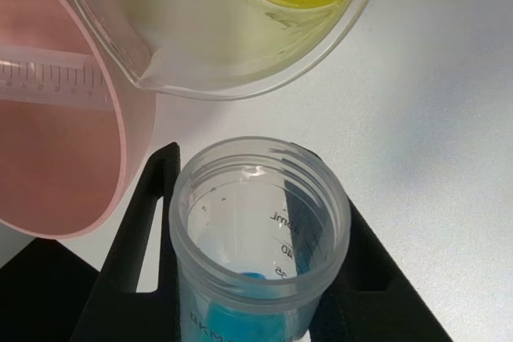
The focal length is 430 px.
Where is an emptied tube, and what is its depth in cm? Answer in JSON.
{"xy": [22, 74], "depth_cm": 22.3}
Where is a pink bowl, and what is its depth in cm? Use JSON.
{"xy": [39, 161], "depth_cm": 26.7}
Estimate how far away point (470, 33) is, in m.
0.170
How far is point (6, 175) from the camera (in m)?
0.257
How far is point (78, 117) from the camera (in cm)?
26.8
